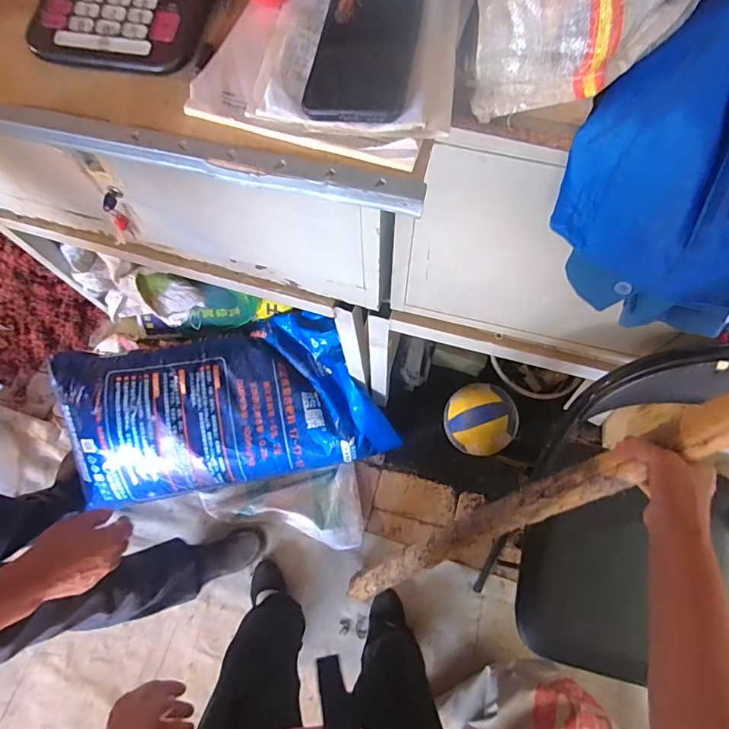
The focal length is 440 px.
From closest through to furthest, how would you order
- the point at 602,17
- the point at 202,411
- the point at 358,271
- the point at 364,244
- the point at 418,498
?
the point at 602,17 → the point at 364,244 → the point at 358,271 → the point at 202,411 → the point at 418,498

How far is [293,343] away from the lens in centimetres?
119.2

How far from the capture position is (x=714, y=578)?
360 millimetres

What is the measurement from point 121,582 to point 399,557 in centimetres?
52.4

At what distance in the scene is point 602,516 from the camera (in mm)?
785

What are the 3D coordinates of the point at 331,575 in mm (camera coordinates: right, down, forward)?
(-87, 566, 1210)

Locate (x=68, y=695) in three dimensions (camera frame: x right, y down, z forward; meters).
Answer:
(-0.731, 0.817, 1.142)

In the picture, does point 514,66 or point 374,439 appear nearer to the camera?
point 514,66

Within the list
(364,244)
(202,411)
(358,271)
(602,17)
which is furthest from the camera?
(202,411)

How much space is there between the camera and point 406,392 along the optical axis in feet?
4.243

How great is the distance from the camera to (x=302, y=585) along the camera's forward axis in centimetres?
119.4

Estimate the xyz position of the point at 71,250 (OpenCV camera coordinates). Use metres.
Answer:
(-0.659, -0.258, 0.997)

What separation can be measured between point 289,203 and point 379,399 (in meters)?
0.702

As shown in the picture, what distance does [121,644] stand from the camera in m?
1.175

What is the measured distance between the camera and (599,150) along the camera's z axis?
0.368 m

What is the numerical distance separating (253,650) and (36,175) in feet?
3.496

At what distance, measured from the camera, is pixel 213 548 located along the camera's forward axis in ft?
3.676

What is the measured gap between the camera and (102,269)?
102.2 cm

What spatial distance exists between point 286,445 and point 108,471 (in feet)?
1.476

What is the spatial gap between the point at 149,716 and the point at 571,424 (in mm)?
640

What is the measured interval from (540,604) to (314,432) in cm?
62.4

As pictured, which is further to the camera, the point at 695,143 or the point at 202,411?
the point at 202,411

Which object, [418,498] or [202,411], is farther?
[418,498]
